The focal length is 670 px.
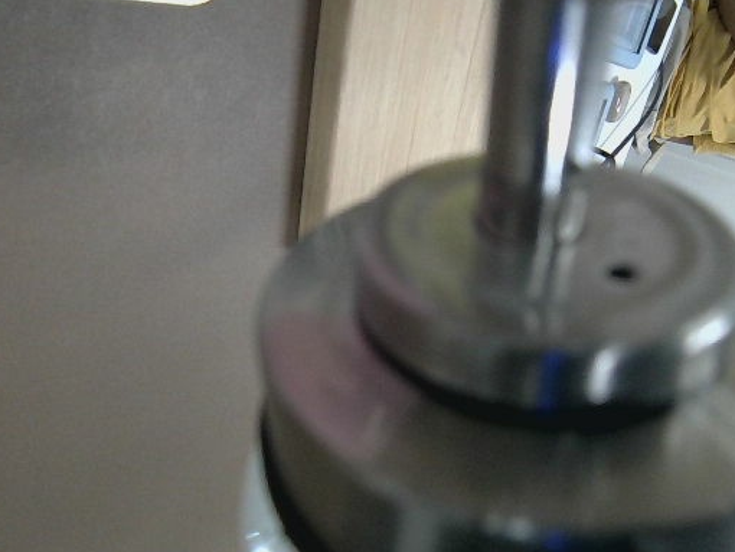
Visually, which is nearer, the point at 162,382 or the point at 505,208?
the point at 505,208

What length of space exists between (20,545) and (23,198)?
0.488 feet

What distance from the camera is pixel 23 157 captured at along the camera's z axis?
20.8 cm

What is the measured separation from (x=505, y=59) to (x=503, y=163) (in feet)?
0.069

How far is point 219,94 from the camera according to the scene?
0.257m

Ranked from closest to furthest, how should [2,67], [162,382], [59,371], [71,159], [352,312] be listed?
[352,312] → [2,67] → [71,159] → [59,371] → [162,382]

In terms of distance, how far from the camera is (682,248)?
15.5 cm

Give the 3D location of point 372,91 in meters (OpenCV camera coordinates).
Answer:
(0.002, -0.083, 0.304)

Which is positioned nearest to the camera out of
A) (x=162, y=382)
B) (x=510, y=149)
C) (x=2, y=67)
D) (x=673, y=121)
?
(x=510, y=149)

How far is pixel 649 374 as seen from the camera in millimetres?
132

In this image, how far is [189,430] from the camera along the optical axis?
32.9cm

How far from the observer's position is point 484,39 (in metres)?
0.364

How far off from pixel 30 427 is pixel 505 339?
199 millimetres

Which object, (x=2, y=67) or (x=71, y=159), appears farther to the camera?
(x=71, y=159)

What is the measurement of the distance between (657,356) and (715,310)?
2.0cm

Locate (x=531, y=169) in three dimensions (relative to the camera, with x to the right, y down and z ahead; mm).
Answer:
(33, -21, 133)

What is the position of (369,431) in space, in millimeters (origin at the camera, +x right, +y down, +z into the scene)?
(0, 31, 132)

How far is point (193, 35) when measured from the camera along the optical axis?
23.7cm

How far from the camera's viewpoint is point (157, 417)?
0.306 metres

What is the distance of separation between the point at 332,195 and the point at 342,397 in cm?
18.8

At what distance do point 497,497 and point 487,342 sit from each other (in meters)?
0.030

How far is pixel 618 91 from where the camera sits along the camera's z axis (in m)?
0.918

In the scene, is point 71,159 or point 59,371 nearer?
point 71,159
